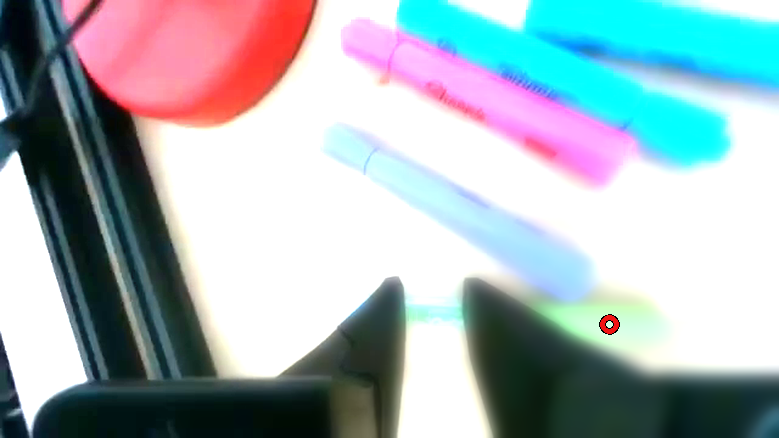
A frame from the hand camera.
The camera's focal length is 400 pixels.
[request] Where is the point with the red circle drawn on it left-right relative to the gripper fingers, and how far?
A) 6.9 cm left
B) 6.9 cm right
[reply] B)
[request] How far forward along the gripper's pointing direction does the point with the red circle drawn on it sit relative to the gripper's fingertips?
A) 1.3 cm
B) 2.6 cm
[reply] B)
